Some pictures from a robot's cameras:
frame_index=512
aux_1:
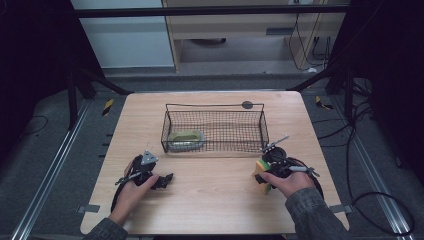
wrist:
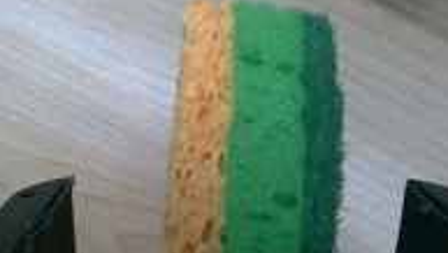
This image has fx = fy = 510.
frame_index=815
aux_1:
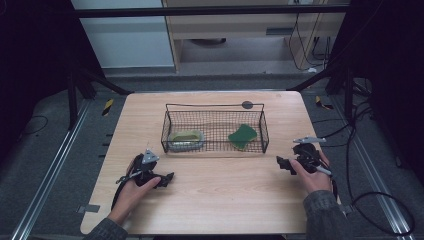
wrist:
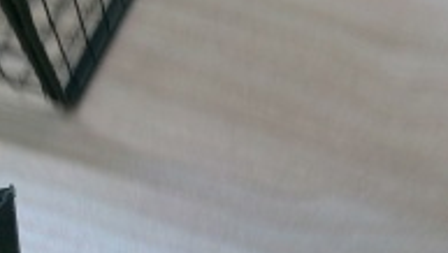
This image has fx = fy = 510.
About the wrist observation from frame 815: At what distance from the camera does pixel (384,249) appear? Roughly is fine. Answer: approx. 145 mm
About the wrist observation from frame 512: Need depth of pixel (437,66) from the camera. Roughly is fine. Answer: approx. 188 mm
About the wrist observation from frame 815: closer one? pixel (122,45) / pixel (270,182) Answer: pixel (270,182)
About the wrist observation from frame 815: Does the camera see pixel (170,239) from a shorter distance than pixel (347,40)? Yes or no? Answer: yes
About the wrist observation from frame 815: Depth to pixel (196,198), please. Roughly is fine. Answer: approx. 151 mm
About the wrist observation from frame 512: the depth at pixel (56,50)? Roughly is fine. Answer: approx. 185 mm
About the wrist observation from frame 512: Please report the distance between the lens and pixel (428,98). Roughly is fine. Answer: approx. 186 mm
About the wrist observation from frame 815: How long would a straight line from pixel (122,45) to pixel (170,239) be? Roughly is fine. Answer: approx. 73 mm
